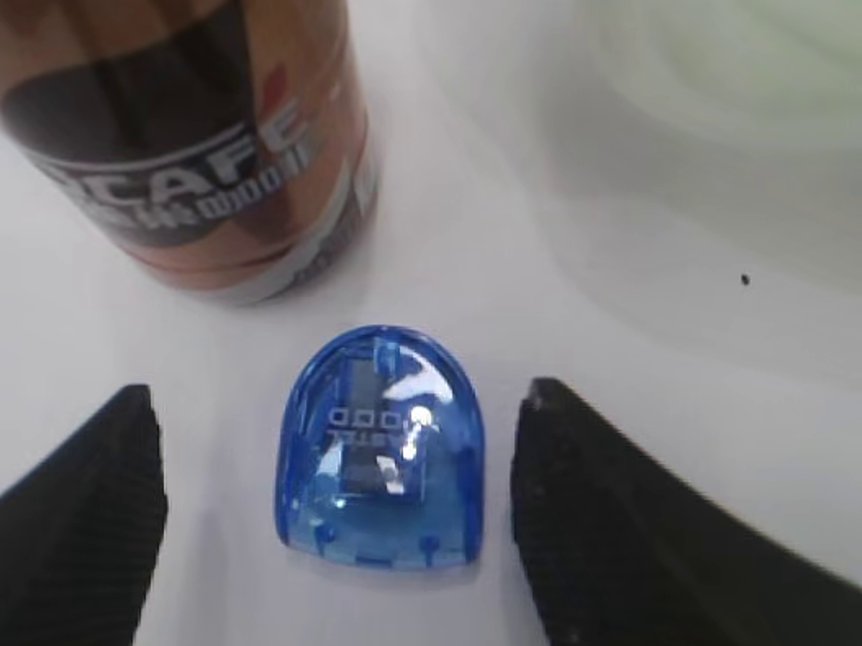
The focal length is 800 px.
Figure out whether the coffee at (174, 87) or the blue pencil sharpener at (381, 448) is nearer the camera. Closer: the coffee
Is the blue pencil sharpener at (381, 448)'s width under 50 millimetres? Yes
